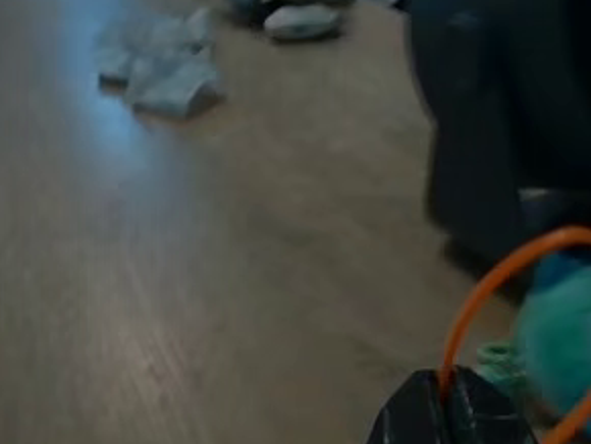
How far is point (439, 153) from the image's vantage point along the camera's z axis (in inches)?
12.57

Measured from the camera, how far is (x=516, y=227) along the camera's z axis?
0.939ft

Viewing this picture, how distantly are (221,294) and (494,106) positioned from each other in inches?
5.15

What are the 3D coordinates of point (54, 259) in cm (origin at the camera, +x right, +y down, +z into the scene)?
(-10.6, 1.7, 37.6)

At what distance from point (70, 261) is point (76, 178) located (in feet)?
0.319

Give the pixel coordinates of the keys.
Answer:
(541, 237)

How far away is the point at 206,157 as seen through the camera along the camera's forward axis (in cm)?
46.7

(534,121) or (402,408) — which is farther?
(534,121)

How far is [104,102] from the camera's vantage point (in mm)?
571

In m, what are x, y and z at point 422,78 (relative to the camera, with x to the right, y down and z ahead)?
(0.049, -0.055, 0.317)

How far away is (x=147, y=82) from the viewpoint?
584 mm

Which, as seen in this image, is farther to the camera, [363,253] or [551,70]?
[363,253]

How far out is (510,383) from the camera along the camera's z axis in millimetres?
257

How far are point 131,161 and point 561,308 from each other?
0.299m

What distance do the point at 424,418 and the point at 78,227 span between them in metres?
0.339

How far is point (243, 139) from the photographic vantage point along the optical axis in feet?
1.600

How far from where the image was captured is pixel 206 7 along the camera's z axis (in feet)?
2.595

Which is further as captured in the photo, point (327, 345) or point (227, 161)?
point (227, 161)
